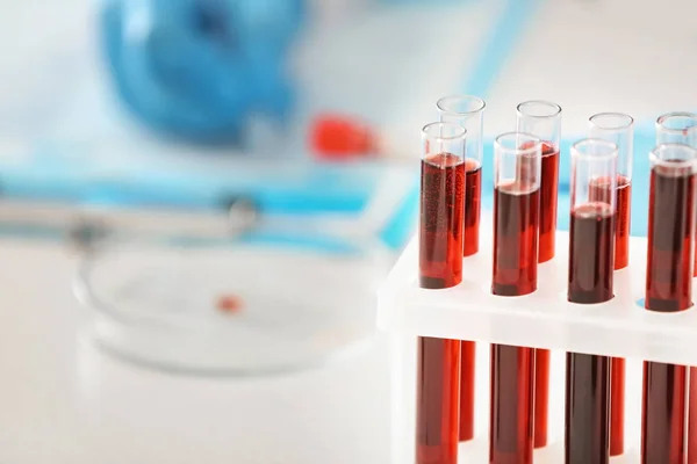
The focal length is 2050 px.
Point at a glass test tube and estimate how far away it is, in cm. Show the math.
Position in the image: (548, 194)
Endpoints: (541, 444), (545, 103)
Size in pixels = √((545 − 541)² + (444 − 103)²) = 341 px
True size ≈ 9.1 cm
Depth = focal length × true size ÷ size in pixels = 2050 × 9.1 ÷ 341 = 54.7 cm
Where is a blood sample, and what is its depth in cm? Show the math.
Position in the image: (474, 153)
Endpoints: (467, 95), (467, 439)
Size in pixels = 439 − 95 = 344 px
True size ≈ 9.3 cm
Depth = focal length × true size ÷ size in pixels = 2050 × 9.3 ÷ 344 = 55.4 cm
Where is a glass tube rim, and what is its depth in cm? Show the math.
Position in the image: (539, 102)
Endpoints: (516, 108), (561, 109)
Size in pixels = √((561 − 516)² + (109 − 108)²) = 45 px
True size ≈ 1.2 cm
Depth = focal length × true size ÷ size in pixels = 2050 × 1.2 ÷ 45 = 54.7 cm
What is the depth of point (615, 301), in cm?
53.0
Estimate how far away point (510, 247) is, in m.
0.531
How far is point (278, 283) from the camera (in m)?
0.791
